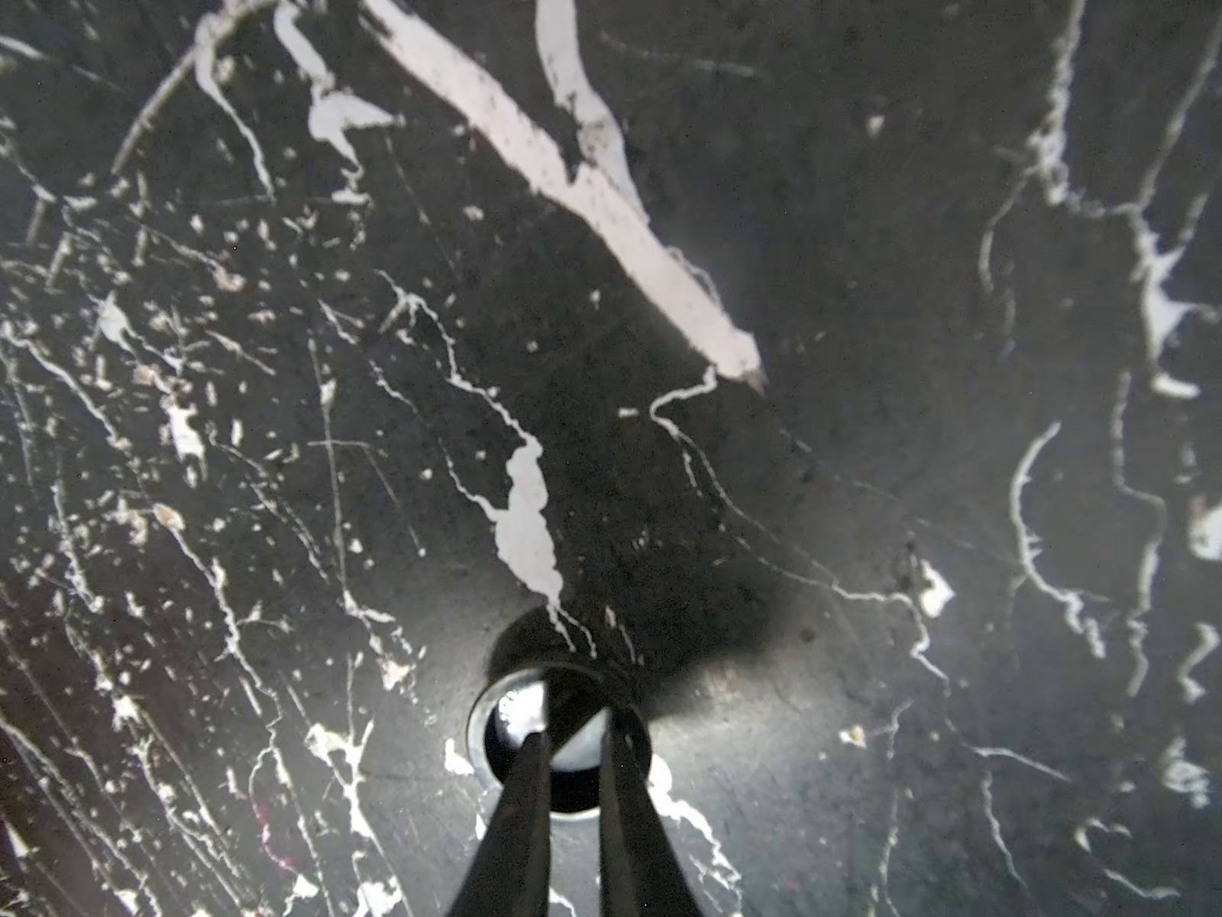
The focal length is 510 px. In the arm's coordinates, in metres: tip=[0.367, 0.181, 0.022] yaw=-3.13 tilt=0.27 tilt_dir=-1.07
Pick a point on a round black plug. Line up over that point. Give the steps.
Round black plug: pixel (500, 715)
Going straight down, the gripper lands at: (585, 729)
Offset right in the picture ≈ -0.018 m
Offset up in the picture ≈ 0.000 m
Picture right, in the arm's axes = (cos(yaw), sin(yaw)) = (cos(-3.13), sin(-3.13)) = (-1.000, -0.012)
Picture up, in the arm's axes = (-sin(yaw), cos(yaw)) = (0.012, -1.000)
Move = offset right × picture right + offset up × picture up = -0.018 × (-1.000, -0.012) + 0.000 × (0.012, -1.000) = (0.018, 0.000) m
Goal = tip + move = (0.367, 0.181) + (0.018, 0.000) = (0.385, 0.181) m
Length of the move = √(0.018² + 0.000²) = 0.018 m
Lined up before the move (within 0.02 m)? 0.018 < 0.02, so yes
